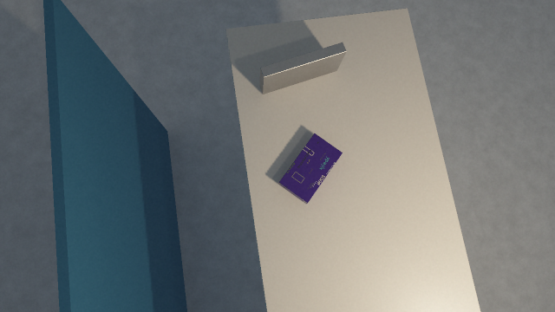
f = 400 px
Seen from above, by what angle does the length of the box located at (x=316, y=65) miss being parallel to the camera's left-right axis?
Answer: ~20°
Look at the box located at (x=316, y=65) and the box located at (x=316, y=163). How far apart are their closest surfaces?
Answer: ~0.148 metres
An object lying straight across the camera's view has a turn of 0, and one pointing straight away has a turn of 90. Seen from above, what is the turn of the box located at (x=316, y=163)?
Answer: ~55°
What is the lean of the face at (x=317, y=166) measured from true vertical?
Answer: ~90°
